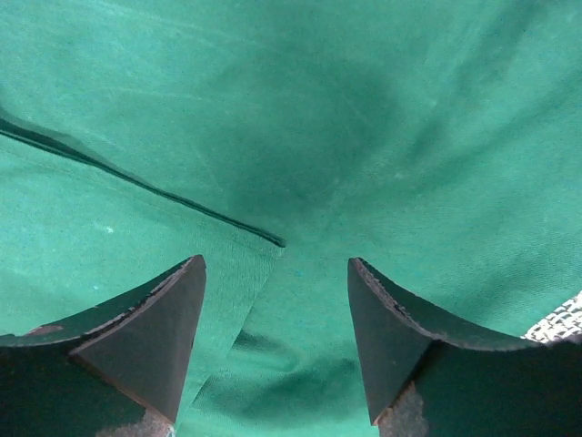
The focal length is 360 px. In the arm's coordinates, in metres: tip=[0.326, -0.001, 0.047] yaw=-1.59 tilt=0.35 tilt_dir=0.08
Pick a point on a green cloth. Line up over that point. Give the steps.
Green cloth: pixel (398, 134)
Where the gripper would land: (282, 221)
Offset right in the image ~ 0.050 m
Offset up in the image ~ 0.045 m
Image right, in the arm's axes = (cos(yaw), sin(yaw)) = (cos(-1.59), sin(-1.59)) = (-0.019, -1.000)
Image up, in the arm's axes = (-sin(yaw), cos(yaw)) = (1.000, -0.019)
Move = offset right * image right + offset up * image up = 0.050 * (-0.019, -1.000) + 0.045 * (1.000, -0.019) = (0.044, -0.051) m
New position = tip + move = (0.326, -0.001) + (0.044, -0.051) = (0.370, -0.052) m
Length of the move = sqrt(0.044**2 + (-0.051)**2) = 0.067 m
Lined up already (within 0.02 m)? 0.067 >= 0.02, so no
